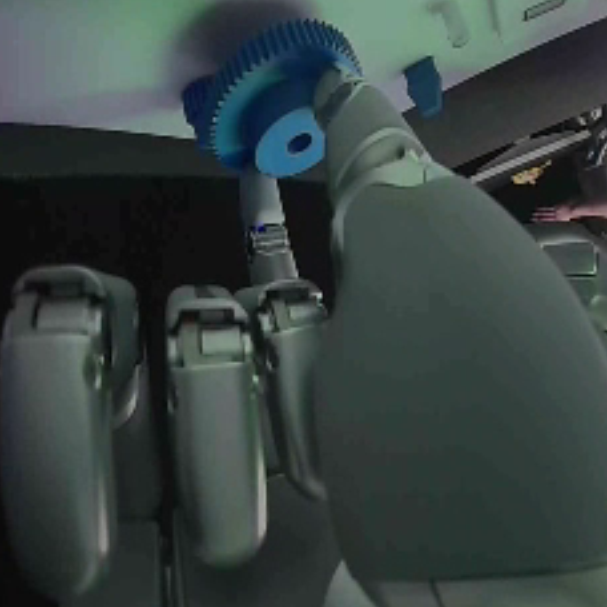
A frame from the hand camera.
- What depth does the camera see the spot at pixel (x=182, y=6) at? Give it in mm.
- 97 millimeters
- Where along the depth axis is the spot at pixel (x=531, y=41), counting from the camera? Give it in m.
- 0.166 meters
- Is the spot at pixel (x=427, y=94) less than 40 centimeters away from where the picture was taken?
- yes
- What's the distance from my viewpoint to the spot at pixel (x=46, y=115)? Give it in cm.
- 12.0 centimeters
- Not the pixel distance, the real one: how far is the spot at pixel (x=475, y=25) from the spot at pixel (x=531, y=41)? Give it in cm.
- 5.4 centimeters
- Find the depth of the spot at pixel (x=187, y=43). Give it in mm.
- 115 millimeters
